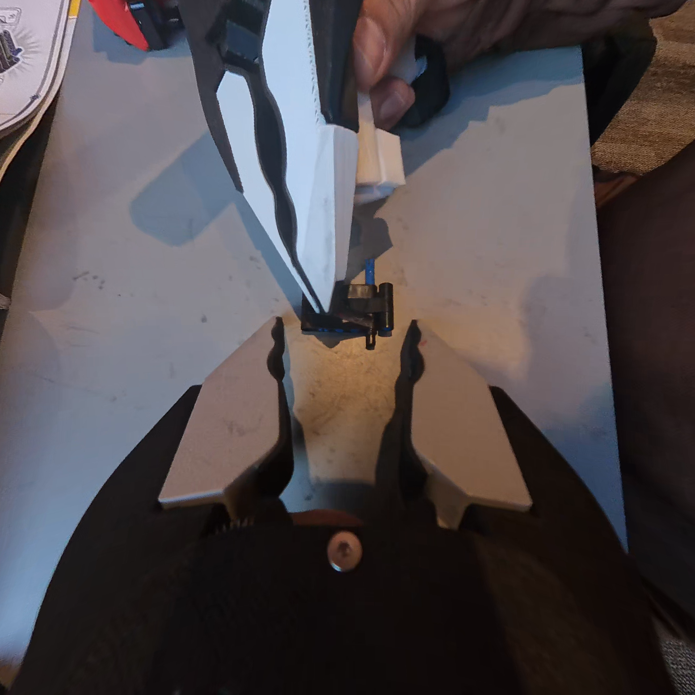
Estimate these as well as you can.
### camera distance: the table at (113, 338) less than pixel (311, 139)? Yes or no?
no

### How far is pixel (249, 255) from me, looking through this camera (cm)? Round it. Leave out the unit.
16

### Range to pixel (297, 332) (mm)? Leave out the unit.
153

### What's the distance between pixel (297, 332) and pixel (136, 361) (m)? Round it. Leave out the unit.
0.08

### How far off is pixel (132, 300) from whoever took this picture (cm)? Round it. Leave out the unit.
16

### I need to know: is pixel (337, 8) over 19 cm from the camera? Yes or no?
no

